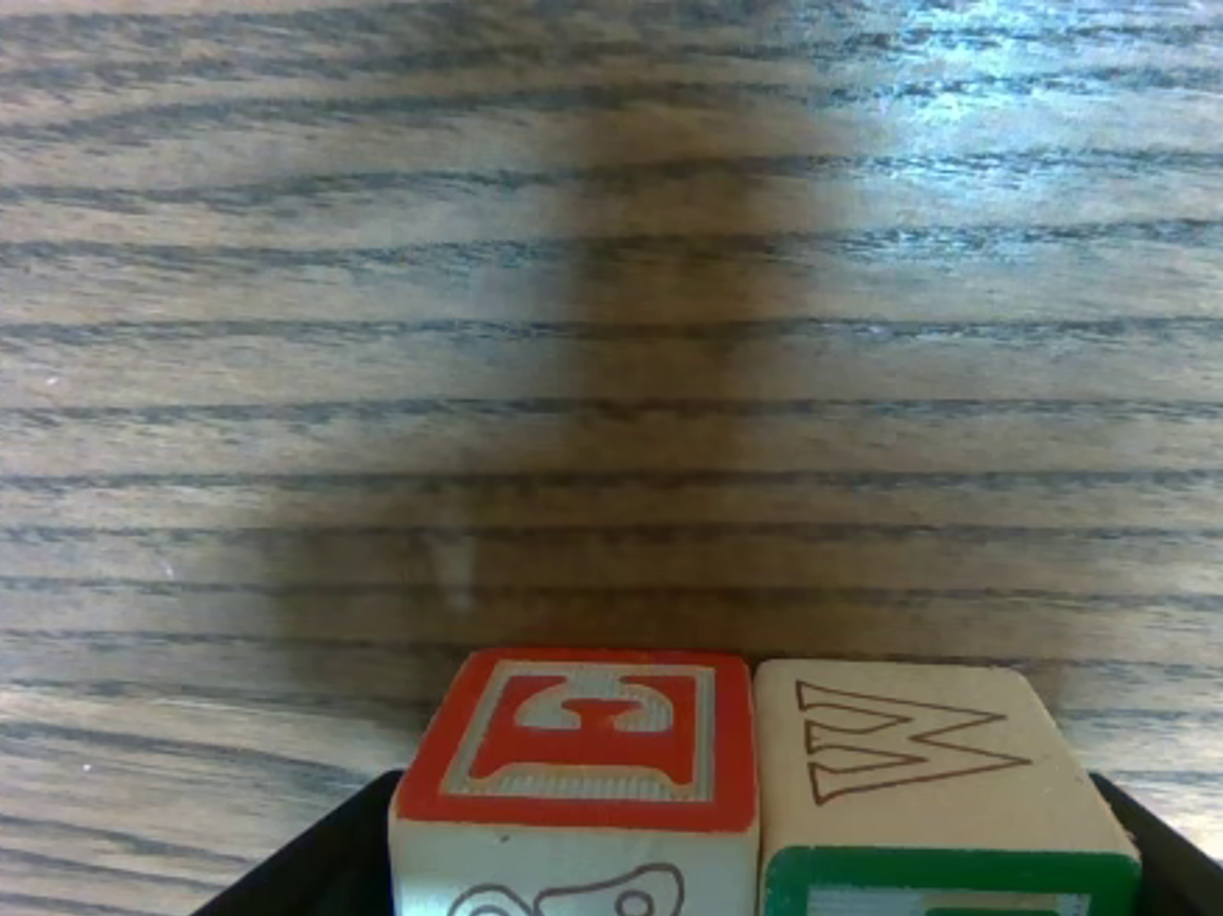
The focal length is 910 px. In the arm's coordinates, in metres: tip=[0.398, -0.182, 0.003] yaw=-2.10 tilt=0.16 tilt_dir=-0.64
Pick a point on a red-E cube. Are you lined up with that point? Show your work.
Red-E cube: at (579, 811)
Where the gripper would land: (711, 825)
Gap right in the picture ≈ -0.011 m
Gap up in the picture ≈ 0.015 m
Picture right, in the arm's axes = (cos(yaw), sin(yaw)) = (cos(-2.10), sin(-2.10)) = (-0.505, -0.863)
Picture up, in the arm's axes = (-sin(yaw), cos(yaw)) = (0.863, -0.505)
Move = gap right × picture right + gap up × picture up = -0.011 × (-0.505, -0.863) + 0.015 × (0.863, -0.505) = (0.018, 0.002) m
Goal = tip + move = (0.398, -0.182) + (0.018, 0.002) = (0.416, -0.180) m
Distance to move = √(0.018² + 0.002²) = 0.018 m
Lined up (within 0.02 m)? 0.018 < 0.02, so yes
